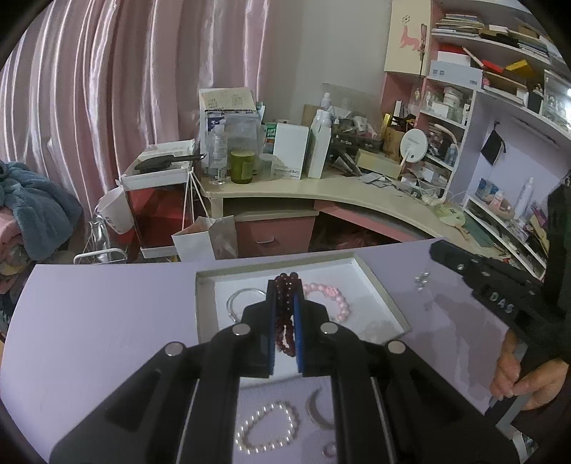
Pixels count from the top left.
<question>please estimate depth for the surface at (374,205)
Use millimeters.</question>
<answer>694mm</answer>
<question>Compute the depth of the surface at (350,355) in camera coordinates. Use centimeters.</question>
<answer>5.9cm</answer>
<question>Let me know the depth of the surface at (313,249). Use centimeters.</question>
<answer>105.2cm</answer>
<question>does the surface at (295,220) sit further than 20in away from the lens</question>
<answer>yes</answer>
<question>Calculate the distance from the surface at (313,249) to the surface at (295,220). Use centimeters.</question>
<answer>31.7cm</answer>
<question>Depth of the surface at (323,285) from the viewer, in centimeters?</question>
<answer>35.7cm</answer>
